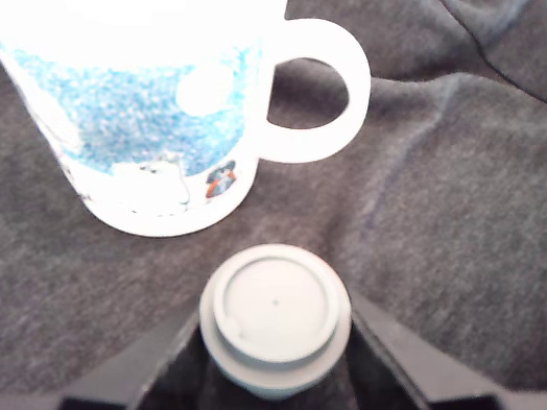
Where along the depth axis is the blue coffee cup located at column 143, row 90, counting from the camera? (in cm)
I'd estimate 11.1 cm.
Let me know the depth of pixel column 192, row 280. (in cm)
Estimated at 15.7 cm.
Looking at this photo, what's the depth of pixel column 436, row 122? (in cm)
About 20.6 cm.
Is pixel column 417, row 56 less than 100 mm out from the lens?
No.
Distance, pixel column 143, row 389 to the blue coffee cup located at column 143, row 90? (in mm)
~67 mm
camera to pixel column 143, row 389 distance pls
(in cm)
Roughly 8.3 cm from the viewpoint.
